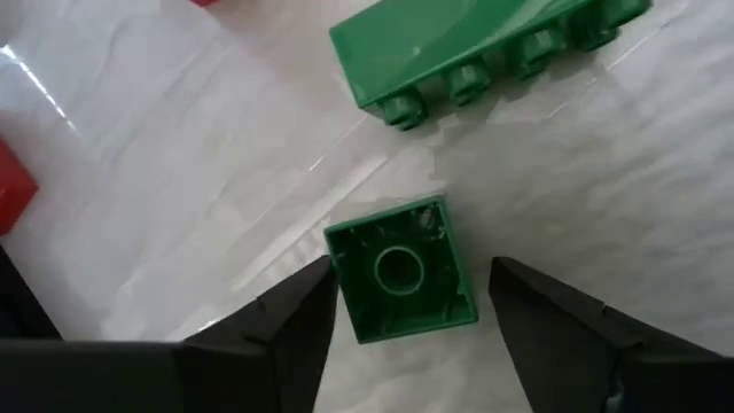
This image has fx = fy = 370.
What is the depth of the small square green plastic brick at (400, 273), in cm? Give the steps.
Physical size: about 3.4 cm
Endpoints: (383, 212), (418, 332)
Apparent size = sqrt((418 - 383)^2 + (332 - 212)^2) = 125 px
Distance from the camera = focal length * physical size / apparent size = 370 * 3.4 / 125 = 10.1 cm
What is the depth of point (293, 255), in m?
0.134
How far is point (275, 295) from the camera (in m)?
0.079
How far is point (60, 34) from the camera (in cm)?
15.4
